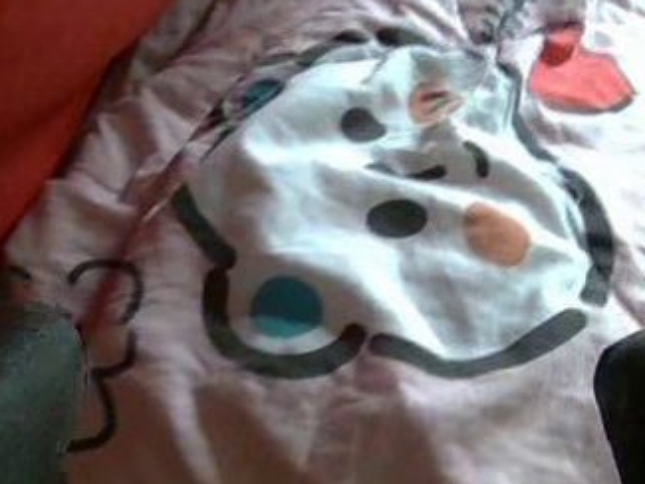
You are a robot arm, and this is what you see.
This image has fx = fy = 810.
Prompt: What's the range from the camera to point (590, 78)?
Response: 15.8 inches

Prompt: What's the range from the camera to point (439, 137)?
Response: 13.7 inches

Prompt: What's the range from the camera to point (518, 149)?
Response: 13.9 inches

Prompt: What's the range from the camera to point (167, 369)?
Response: 11.2 inches

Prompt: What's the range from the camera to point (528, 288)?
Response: 11.8 inches

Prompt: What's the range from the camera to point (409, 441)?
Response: 10.2 inches

